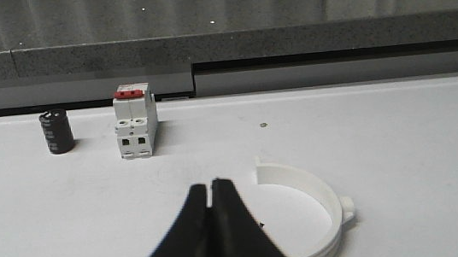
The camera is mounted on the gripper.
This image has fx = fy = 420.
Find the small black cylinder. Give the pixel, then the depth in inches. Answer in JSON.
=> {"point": [57, 131], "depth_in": 19.0}
